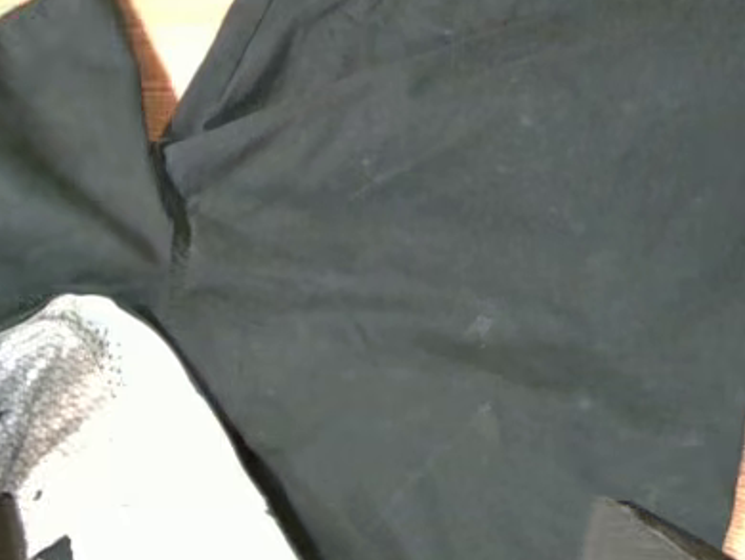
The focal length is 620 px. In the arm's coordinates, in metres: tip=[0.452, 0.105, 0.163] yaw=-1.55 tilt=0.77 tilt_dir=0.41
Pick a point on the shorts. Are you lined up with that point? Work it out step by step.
Shorts: pixel (518, 245)
Where the gripper would land, going straight down: (466, 493)
Error right in the image ≈ 0.028 m
Error up in the image ≈ 0.102 m
Image right, in the arm's axes = (cos(yaw), sin(yaw)) = (cos(-1.55), sin(-1.55)) = (0.021, -1.000)
Image up, in the arm's axes = (-sin(yaw), cos(yaw)) = (1.000, 0.021)
Move = error right × image right + error up × image up = 0.028 × (0.021, -1.000) + 0.102 × (1.000, 0.021) = (0.103, -0.026) m
Goal = tip + move = (0.452, 0.105) + (0.103, -0.026) = (0.555, 0.079) m
Distance to move = √(0.103² + (-0.026)²) = 0.106 m
Lined up (within 0.02 m)? 0.106 ≥ 0.02, so no
